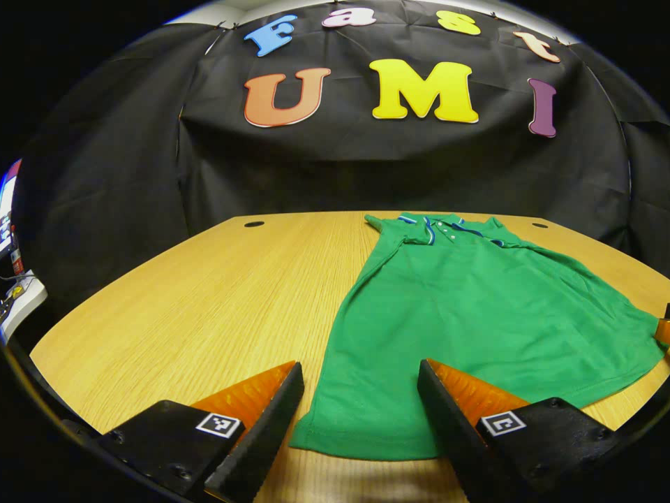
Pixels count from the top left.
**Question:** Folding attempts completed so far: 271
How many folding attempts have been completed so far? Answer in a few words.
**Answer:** 271 folding attempts

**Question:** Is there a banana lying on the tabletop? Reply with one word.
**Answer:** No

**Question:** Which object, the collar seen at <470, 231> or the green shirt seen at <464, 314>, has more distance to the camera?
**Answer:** Farther: the collar

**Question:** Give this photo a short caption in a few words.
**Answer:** Gripper over a green polo shirt

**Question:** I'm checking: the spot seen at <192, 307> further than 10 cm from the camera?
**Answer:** yes

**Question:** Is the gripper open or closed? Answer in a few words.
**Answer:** It is open

